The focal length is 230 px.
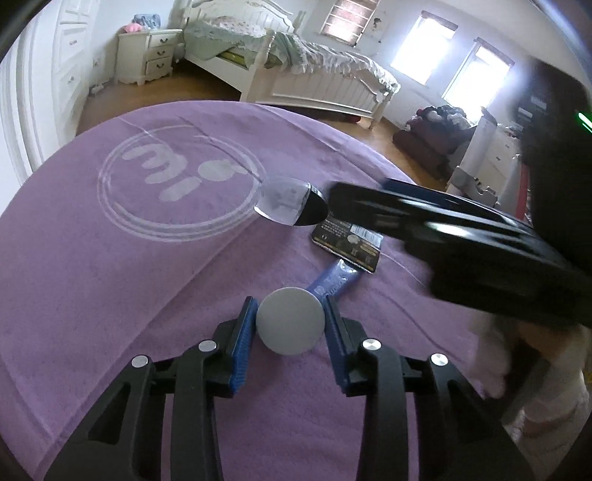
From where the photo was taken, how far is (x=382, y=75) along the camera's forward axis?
1817 mm

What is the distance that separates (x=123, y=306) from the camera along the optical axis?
9.2 cm

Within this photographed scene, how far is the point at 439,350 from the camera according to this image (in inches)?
5.90

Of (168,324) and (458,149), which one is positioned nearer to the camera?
(168,324)

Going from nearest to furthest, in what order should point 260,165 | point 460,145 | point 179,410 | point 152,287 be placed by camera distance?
1. point 179,410
2. point 152,287
3. point 260,165
4. point 460,145

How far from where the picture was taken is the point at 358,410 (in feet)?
0.34

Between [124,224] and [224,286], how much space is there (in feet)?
0.26

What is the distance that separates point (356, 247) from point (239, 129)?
181 mm

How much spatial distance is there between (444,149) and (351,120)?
1130mm

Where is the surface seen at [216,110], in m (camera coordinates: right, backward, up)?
(-0.099, -0.246, 0.164)

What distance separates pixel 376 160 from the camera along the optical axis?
1.007ft

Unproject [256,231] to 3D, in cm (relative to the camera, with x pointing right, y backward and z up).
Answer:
(-2.7, -15.6, 0.6)

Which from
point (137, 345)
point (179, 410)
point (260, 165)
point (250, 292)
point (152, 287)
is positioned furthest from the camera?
point (260, 165)

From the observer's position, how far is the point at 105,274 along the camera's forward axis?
0.316 ft

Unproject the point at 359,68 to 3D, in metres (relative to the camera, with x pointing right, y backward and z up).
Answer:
(0.580, -1.610, 1.563)

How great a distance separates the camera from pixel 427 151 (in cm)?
222.1

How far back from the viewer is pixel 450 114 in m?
1.94

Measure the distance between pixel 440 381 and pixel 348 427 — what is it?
2.93 inches

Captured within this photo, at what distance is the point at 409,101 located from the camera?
8.536 ft

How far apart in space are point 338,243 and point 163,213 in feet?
0.42

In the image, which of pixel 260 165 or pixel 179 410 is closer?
pixel 179 410

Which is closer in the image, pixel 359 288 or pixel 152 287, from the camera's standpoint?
pixel 152 287
